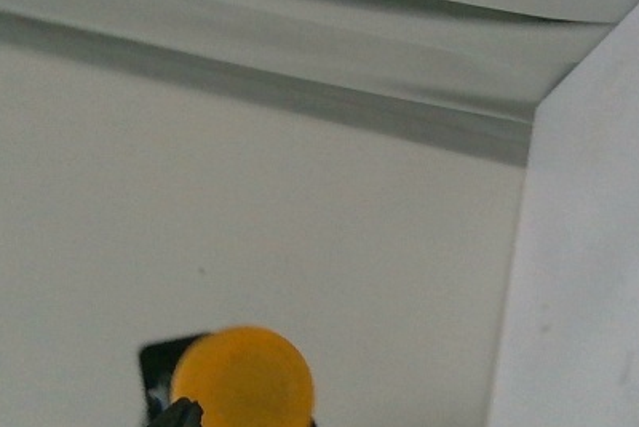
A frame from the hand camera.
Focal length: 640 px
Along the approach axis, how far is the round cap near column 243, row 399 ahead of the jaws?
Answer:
0.063 m.
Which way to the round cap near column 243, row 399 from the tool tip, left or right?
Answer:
Left.
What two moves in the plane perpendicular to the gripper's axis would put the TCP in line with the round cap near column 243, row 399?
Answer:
0.048 m left; 0.058 m down.
